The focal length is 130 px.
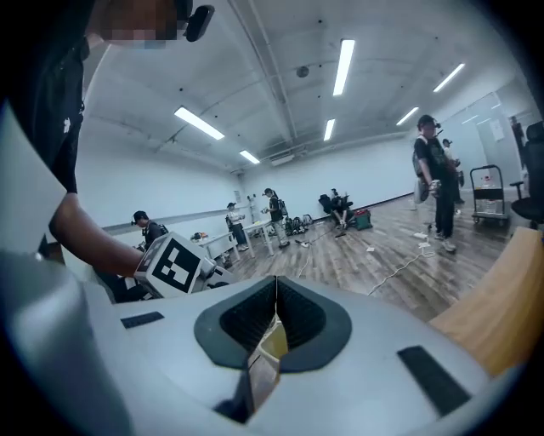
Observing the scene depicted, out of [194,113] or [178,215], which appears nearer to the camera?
[194,113]

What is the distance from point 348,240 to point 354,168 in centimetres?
356.1

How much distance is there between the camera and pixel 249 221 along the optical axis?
5.824 metres

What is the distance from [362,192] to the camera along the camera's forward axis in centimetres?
445.5

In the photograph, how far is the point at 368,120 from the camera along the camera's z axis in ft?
11.471

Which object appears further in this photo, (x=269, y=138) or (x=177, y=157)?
(x=269, y=138)

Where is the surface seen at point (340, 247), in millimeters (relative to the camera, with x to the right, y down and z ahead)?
(1214, 634, 2155)

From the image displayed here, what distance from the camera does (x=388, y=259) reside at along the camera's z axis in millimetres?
1270

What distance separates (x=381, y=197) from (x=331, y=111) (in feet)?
12.192

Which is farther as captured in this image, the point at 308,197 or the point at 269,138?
the point at 308,197

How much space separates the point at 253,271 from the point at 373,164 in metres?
5.598

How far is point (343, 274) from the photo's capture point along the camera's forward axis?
1.387 m

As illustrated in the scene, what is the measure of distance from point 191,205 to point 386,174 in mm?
6939

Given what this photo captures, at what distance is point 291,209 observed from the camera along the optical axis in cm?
537.7

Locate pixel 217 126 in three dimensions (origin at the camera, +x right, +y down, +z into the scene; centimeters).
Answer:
(-142.9, -216.3, 270.4)

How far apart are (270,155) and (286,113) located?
66.90 inches

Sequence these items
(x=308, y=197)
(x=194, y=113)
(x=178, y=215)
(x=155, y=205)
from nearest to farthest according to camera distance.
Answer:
(x=194, y=113) < (x=155, y=205) < (x=178, y=215) < (x=308, y=197)

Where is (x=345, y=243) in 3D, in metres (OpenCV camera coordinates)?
(1.362, 0.595, 2.228)

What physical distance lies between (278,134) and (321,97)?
5.978ft

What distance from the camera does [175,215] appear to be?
2672 millimetres

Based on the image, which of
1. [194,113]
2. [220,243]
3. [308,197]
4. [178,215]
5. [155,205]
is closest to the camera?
[194,113]

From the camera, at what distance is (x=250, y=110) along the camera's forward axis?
2563 millimetres

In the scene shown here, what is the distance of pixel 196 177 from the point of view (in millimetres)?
3501
